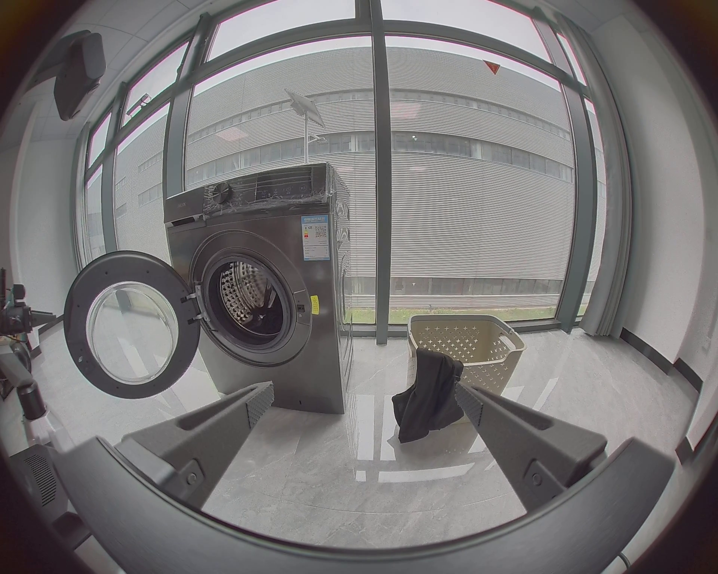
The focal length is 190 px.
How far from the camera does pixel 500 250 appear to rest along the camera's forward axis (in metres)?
1.043

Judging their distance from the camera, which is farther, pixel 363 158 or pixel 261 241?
pixel 363 158

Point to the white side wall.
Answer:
[666, 223]

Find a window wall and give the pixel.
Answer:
(479, 187)

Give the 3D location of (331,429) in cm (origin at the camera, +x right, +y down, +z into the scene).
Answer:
(-10.2, 52.5, 61.2)

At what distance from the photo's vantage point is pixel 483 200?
3.141 ft

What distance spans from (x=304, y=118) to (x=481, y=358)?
4.998 feet

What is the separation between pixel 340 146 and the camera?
0.923 meters

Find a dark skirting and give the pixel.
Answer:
(653, 356)

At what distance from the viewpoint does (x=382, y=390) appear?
2.616 ft

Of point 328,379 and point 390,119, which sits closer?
point 328,379

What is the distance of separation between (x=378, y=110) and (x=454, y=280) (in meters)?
1.035

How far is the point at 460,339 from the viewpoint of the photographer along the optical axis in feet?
2.405

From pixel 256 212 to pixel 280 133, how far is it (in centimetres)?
88.5

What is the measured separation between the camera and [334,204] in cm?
45.7

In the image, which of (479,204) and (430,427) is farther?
(479,204)

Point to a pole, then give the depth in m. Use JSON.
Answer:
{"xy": [306, 142], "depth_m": 0.906}

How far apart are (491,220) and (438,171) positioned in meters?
0.428

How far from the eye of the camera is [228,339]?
592 mm

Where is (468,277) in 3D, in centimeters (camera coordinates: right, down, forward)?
(67.7, -5.9, 111.3)

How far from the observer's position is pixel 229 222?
0.455 meters
